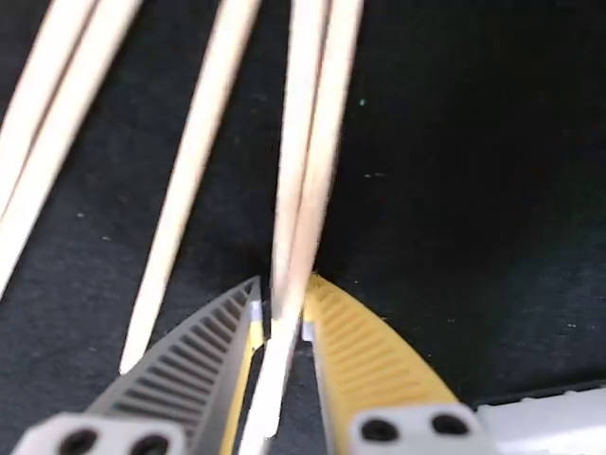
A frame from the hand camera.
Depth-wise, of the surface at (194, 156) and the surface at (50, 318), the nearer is the surface at (194, 156).
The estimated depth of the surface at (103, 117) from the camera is 9.2 cm.
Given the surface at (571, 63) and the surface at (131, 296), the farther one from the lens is the surface at (131, 296).
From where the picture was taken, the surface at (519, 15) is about 8.8 cm away.
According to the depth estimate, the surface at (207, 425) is 7.7 cm from the camera.
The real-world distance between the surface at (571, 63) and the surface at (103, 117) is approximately 10.1 cm.
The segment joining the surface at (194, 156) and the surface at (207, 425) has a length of 5.5 cm.
